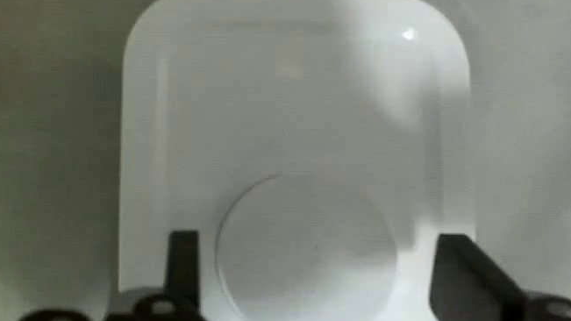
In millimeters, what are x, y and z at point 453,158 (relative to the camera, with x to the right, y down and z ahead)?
(43, 0, 174)

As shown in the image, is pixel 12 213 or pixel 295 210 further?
pixel 12 213

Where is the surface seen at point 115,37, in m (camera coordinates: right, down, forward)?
(-0.059, -0.043, 0.221)

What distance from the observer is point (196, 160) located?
0.16 metres

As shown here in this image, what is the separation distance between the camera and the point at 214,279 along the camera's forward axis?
0.16 meters

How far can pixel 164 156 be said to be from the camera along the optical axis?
161 millimetres

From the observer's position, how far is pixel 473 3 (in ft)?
0.78

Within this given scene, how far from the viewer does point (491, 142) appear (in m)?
0.24

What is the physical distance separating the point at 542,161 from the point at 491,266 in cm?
10.6

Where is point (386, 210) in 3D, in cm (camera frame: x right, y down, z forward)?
(2.6, 1.3, 17.1)

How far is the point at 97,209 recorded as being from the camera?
0.22 metres

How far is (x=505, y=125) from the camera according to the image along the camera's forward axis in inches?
9.44

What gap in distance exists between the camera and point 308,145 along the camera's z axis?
0.545 ft

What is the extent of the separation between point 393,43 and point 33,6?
0.411 feet

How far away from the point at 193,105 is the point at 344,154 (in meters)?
0.04

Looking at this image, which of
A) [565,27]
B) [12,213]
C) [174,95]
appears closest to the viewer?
[174,95]

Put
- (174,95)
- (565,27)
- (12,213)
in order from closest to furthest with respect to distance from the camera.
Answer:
1. (174,95)
2. (12,213)
3. (565,27)

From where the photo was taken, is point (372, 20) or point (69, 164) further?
point (69, 164)

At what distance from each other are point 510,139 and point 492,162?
0.033 feet

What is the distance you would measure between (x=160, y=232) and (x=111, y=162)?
6.9cm

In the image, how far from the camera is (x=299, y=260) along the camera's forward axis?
0.17 meters
